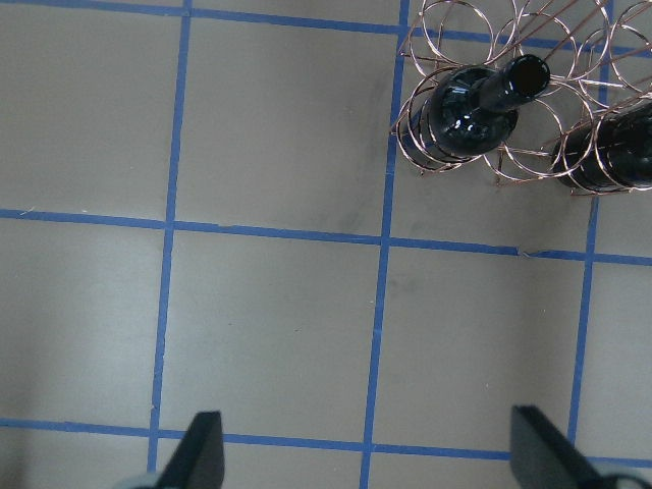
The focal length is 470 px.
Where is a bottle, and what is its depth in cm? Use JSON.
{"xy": [470, 114], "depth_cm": 35.2}
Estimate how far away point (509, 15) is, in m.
0.531
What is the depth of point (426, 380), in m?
0.540
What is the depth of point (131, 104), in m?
0.524
